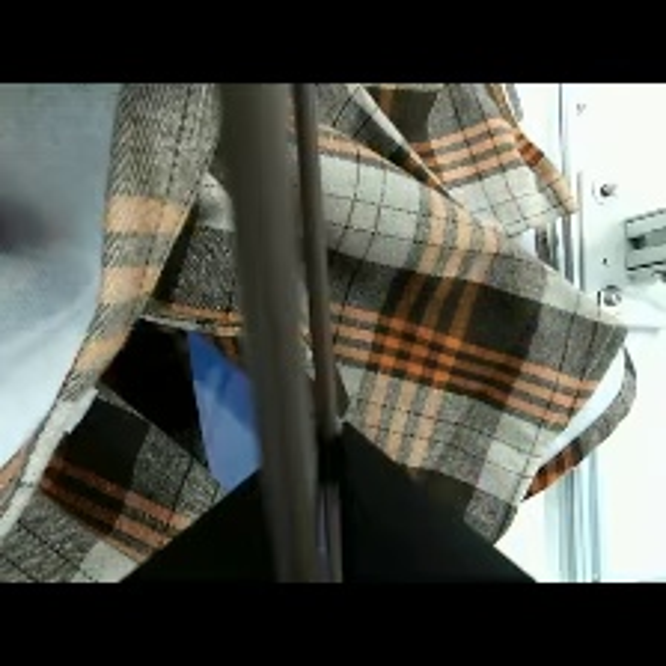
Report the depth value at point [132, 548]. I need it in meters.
0.261 meters
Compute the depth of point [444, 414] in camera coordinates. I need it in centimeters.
36.7 centimeters
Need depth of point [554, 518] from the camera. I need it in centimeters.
40.7 centimeters
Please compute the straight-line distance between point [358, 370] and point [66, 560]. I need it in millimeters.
165 millimeters
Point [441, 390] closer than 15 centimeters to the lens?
no
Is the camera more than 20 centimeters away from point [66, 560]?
yes
